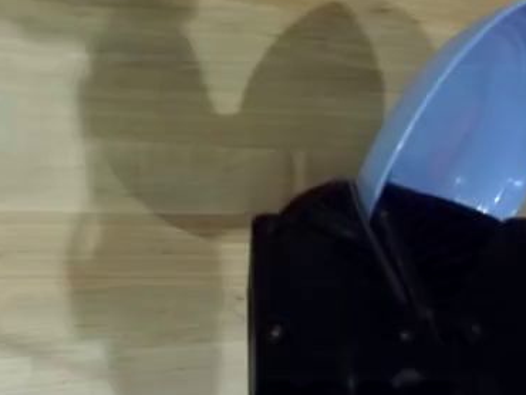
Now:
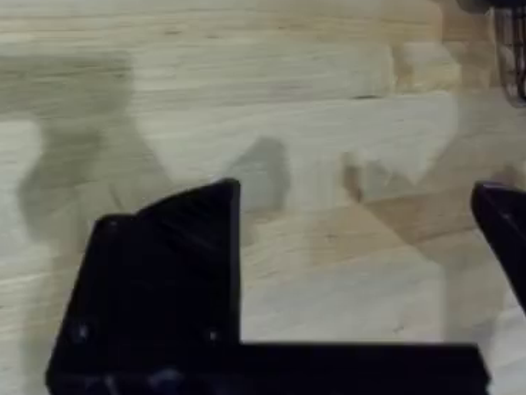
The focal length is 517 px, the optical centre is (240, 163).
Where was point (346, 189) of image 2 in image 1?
hidden
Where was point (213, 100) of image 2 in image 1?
[401, 87]
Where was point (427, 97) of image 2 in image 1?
out of view
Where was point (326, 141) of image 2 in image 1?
hidden
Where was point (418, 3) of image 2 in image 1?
out of view
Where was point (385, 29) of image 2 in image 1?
out of view
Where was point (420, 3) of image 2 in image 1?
out of view
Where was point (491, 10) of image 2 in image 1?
out of view
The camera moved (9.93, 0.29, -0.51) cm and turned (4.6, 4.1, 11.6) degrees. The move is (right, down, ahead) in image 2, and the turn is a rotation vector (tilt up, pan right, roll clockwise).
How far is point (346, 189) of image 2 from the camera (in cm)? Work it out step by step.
Match in image 1: hidden, so can't triangulate
Estimated depth ≈ 44.3 cm
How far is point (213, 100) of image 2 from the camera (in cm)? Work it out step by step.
Match in image 1: (401, 87)
Lens distortion: small
Without the rotation = (401, 87) rotated by (-4.6, -4.1, -11.6) degrees = (346, 104)
Disparity in x = 346 − 213 = 133 px
Pixels from centre = 346 − 240 = 106 px
Depth = (focal length × move right − pixels from centre × move ahead) / disparity = (517 × 9.93 − 106 × (-0.51)) / 133 = (5133.81 − (-54.06)) / 133 = 5187.87 / 133 = 39.0 cm
